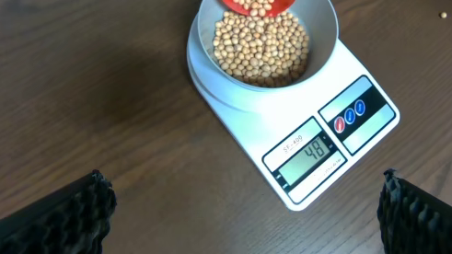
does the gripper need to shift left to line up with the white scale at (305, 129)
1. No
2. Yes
1
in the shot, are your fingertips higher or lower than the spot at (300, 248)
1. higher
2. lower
1
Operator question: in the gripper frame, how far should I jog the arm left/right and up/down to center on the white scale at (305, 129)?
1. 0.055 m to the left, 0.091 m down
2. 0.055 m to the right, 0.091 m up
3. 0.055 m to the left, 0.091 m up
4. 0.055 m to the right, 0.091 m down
4
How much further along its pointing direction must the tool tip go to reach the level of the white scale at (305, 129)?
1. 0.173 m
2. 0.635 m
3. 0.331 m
1
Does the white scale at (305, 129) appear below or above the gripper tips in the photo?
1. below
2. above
2
